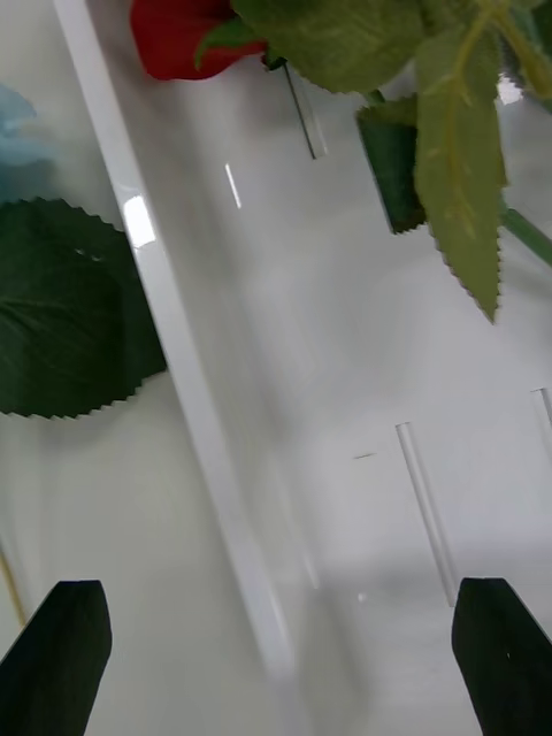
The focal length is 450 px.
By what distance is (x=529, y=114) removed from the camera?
14.8 cm

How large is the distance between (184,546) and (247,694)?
0.08m

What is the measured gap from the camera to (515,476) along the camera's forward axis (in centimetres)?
16.7

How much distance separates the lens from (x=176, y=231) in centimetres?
16.5

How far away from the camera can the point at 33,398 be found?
0.594ft

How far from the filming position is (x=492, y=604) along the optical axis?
3.50 inches

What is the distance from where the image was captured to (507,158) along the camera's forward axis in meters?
0.15

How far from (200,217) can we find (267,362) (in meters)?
0.06

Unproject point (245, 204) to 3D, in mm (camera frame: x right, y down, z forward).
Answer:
(-10, -68, 185)

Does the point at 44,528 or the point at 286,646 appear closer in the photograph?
the point at 286,646

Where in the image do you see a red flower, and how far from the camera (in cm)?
(185, 35), 13.7 cm

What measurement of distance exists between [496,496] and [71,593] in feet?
0.48

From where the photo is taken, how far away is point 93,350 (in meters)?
0.19

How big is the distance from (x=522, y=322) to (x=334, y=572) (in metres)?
0.13

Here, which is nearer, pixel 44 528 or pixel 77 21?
pixel 77 21

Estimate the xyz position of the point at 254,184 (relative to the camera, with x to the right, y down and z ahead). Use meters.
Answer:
(-0.006, -0.075, 0.182)

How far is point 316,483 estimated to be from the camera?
19.1cm
